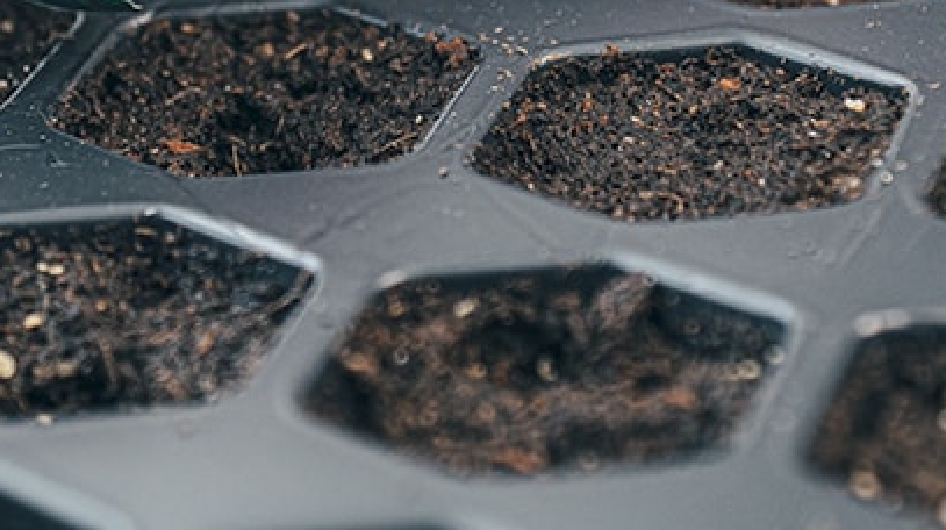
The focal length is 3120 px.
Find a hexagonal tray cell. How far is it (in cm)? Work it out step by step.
Location: (545, 373)
Edges: (317, 377), (768, 368)
Apparent size = √((768 - 317)² + (377 - 368)²) = 451 px
Real size ≈ 4.5 cm
Depth = focal length × real size / apparent size = 3120 × 4.5 / 451 = 31.1 cm
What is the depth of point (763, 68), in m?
0.354
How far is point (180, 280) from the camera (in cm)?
32.8
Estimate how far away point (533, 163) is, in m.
0.341
